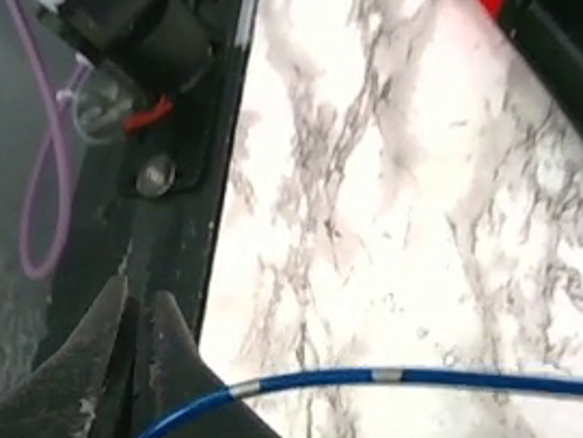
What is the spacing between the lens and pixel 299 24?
1.831ft

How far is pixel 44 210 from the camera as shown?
60.4cm

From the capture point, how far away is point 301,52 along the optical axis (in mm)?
547

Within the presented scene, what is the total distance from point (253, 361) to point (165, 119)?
19.0cm

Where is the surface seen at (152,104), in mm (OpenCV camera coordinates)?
(-96, -79, 576)

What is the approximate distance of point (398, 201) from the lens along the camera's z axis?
466 mm

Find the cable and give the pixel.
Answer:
(519, 385)

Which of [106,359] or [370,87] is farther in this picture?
[370,87]

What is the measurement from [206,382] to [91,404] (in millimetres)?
14

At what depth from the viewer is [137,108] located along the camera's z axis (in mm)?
585

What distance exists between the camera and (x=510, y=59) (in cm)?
47.0

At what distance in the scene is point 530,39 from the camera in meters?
0.424

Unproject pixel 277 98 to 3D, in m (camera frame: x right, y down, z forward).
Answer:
(-0.010, -0.077, 0.541)

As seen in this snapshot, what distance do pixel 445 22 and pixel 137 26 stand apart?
0.182m

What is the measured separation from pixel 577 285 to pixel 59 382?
1.124 ft

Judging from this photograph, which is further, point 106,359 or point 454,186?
point 454,186

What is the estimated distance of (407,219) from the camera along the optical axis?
0.459 metres
